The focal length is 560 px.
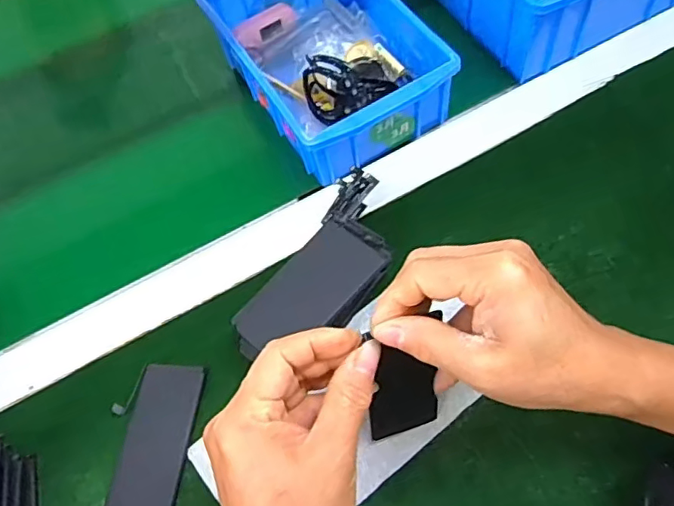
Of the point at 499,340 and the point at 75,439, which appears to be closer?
the point at 499,340

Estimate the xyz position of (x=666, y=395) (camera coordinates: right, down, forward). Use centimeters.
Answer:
(15.2, 6.6, 24.2)

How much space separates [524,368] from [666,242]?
22.1 cm

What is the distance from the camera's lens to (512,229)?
0.410 metres

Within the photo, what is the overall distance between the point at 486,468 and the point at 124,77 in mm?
465

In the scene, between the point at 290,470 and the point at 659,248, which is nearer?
the point at 290,470

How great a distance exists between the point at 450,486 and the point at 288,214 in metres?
0.231

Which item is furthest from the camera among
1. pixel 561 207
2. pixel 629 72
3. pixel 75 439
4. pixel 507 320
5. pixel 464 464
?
pixel 629 72

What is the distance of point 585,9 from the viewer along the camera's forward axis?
43.5cm

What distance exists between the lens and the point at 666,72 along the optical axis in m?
0.458

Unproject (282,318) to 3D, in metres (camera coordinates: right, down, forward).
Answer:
(-0.034, 0.042, 0.351)

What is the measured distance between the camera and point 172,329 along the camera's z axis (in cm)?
39.8

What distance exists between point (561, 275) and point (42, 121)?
465 millimetres

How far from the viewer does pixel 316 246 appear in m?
0.374

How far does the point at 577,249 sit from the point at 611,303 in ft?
0.153

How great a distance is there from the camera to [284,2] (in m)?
0.522

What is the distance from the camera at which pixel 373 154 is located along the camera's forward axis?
17.49 inches

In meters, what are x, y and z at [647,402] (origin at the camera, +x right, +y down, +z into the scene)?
(0.143, 0.069, 0.241)

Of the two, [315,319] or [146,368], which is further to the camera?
[146,368]

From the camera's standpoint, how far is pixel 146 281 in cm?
43.9

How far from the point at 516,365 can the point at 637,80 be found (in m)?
0.340

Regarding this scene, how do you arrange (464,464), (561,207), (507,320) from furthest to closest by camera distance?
(561,207) → (464,464) → (507,320)

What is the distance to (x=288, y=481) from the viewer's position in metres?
0.236
